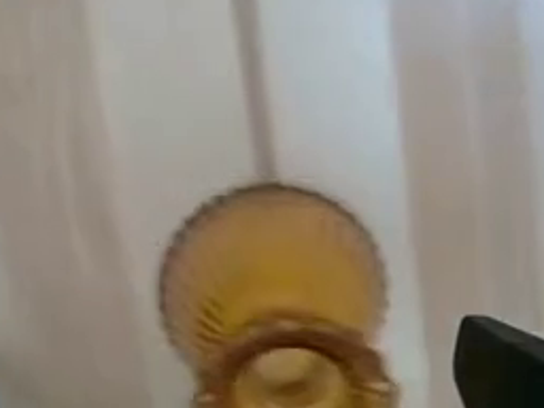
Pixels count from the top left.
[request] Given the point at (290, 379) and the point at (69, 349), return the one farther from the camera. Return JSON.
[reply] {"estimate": "point at (69, 349)"}
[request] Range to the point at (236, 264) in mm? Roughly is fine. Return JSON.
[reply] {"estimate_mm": 185}
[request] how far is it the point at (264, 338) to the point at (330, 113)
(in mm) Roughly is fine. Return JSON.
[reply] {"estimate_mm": 94}
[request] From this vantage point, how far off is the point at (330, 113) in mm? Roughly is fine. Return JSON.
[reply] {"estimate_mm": 213}
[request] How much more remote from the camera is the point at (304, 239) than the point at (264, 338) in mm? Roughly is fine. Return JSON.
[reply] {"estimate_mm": 56}
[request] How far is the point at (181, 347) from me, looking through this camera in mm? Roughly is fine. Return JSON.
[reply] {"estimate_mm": 207}
